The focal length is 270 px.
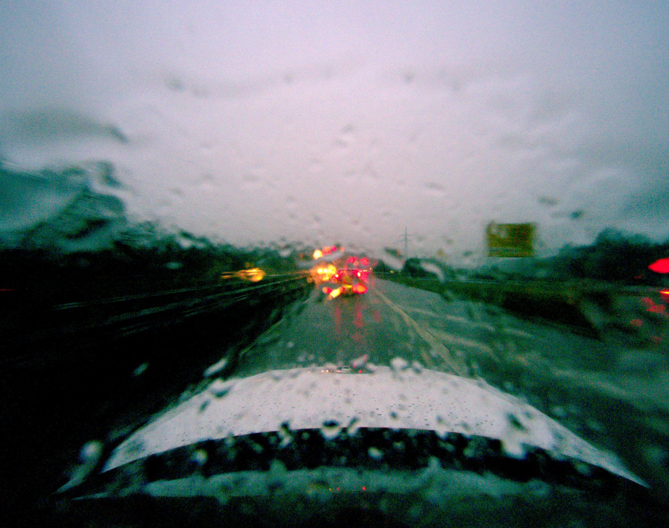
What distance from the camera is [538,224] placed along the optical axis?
13.5 m

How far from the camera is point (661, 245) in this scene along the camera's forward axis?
20.3 ft

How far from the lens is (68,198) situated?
2358 centimetres

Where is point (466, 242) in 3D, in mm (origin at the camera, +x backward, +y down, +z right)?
(-14401, -1146, 7185)

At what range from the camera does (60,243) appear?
83.9 feet

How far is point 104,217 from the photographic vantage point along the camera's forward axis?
28.5 metres

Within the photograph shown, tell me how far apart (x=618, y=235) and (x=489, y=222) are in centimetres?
745

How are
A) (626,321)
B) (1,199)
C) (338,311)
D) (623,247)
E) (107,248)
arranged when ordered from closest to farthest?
(623,247) → (626,321) → (338,311) → (107,248) → (1,199)

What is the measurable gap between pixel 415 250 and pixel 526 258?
610 centimetres

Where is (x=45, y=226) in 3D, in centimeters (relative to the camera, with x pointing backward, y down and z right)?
(-2252, -294, -2308)

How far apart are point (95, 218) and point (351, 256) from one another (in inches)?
1129

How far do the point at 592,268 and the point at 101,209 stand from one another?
37.3 meters

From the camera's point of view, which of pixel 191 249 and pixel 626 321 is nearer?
pixel 626 321

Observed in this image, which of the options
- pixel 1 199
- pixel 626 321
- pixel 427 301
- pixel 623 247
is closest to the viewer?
pixel 623 247

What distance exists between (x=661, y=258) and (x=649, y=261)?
0.22 metres

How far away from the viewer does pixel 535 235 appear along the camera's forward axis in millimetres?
13524

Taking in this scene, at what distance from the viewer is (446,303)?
16.8 meters

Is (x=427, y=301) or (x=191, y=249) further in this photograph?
(x=191, y=249)

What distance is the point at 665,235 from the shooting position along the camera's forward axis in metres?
6.13

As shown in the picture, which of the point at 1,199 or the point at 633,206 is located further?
the point at 1,199

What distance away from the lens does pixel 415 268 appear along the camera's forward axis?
57.3 feet

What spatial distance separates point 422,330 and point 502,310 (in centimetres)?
516

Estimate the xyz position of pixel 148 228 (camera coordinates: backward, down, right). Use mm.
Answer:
(-24182, -3038, -16206)
